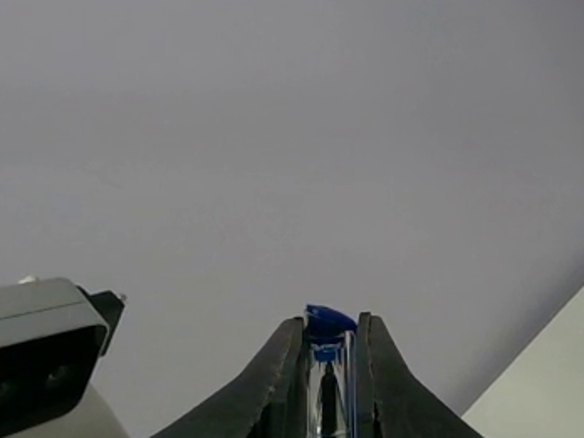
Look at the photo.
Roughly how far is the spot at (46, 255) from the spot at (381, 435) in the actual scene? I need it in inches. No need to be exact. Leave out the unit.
20

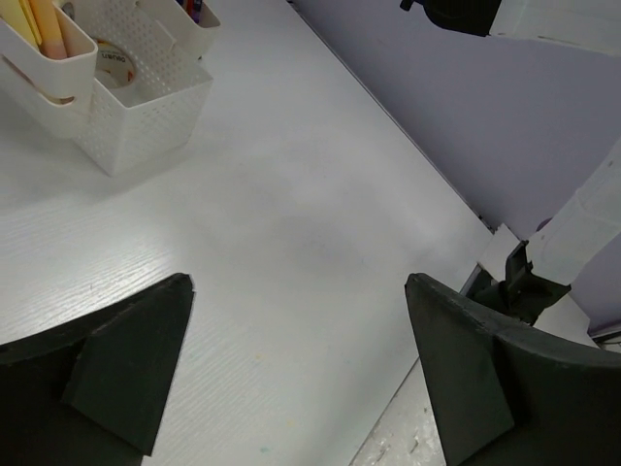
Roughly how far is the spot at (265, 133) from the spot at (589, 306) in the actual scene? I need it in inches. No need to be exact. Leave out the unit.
29

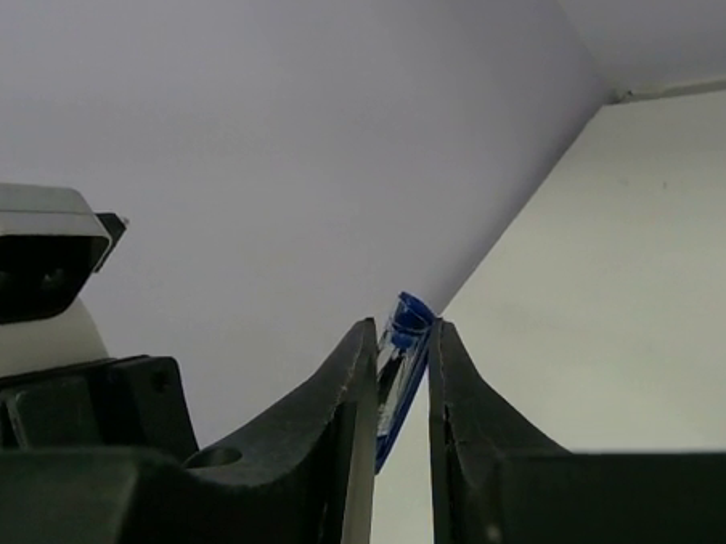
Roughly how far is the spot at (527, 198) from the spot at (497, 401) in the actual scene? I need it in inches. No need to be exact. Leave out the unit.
28

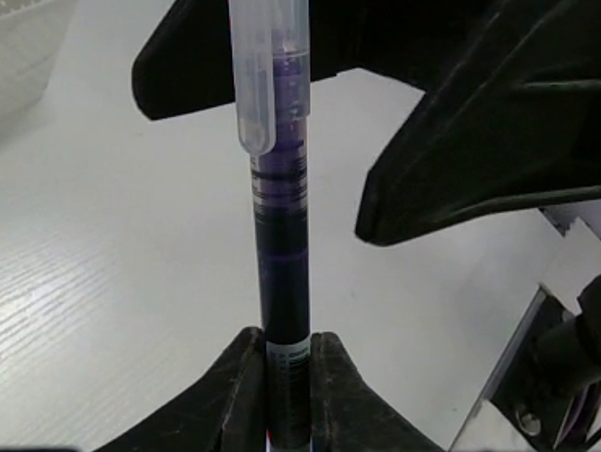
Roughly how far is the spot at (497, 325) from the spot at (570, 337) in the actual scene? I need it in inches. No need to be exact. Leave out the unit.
3

